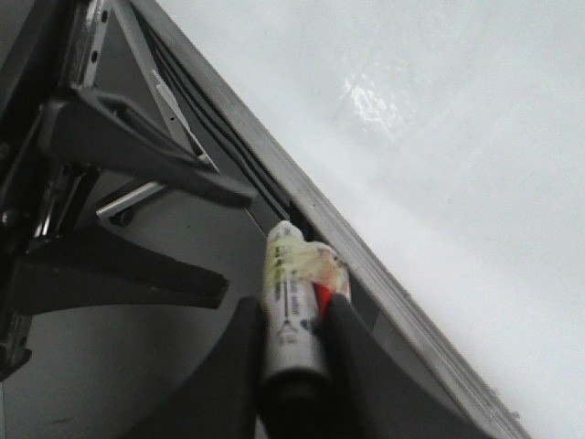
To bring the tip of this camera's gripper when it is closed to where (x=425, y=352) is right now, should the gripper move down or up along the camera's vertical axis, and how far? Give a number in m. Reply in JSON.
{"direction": "down", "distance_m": 0.047}

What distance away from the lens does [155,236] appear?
1.28 m

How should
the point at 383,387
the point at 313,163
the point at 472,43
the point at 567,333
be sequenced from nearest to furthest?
the point at 383,387, the point at 567,333, the point at 472,43, the point at 313,163

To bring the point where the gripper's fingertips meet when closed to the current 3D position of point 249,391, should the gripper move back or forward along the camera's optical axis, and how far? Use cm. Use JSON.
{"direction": "back", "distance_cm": 4.0}

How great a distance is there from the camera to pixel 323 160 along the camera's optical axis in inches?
11.80

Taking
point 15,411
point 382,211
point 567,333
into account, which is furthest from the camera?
point 15,411

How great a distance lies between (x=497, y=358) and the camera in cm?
23.1

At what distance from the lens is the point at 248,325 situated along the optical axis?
3.75 inches

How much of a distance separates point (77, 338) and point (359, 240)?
1148mm

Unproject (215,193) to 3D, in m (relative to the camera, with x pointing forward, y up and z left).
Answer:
(0.160, 0.006, 0.029)

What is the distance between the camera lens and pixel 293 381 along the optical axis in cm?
8.9

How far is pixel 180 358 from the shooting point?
114.3cm

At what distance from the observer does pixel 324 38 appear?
0.30m

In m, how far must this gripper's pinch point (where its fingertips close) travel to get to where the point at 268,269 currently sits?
0.02

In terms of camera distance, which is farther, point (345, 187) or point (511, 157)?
point (345, 187)

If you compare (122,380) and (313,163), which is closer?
(313,163)

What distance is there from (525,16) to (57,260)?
0.24 meters

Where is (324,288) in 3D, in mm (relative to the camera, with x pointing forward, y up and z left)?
(125, -22, -8)

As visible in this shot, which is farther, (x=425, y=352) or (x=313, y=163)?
(x=313, y=163)

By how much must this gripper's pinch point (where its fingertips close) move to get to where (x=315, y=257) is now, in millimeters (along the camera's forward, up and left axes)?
(19, 17, -5)

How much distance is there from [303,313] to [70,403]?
4.063ft

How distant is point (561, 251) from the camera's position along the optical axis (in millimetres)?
214

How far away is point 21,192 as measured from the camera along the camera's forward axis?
0.16 m

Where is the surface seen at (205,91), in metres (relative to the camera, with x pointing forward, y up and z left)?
(0.369, 0.098, 0.075)

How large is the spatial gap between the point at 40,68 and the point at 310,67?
0.19m

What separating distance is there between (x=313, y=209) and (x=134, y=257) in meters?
0.15

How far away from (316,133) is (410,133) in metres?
0.07
